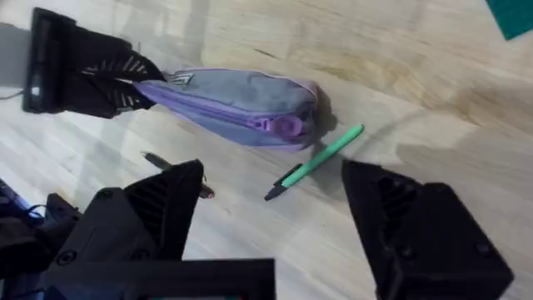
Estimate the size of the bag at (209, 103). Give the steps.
Real span ≈ 18.2 cm
Endpoints: (146, 96), (315, 116)
Span in pixels = √((315 − 146)² + (116 − 96)²) = 170 px
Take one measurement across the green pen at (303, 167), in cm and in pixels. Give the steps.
Real span ≈ 14.6 cm
Endpoints: (264, 197), (363, 125)
Span in pixels = √((363 − 264)² + (197 − 125)²) = 122 px
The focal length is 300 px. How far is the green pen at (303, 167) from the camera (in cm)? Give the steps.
Depth = focal length × real span / span in pixels = 300 × 14.6 / 122 = 35.9 cm
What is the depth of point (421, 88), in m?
0.295
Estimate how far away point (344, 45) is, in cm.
32.6
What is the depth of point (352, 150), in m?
0.330
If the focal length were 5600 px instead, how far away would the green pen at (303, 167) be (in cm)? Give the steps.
Depth = focal length × real span / span in pixels = 5600 × 14.6 / 122 = 670.2 cm
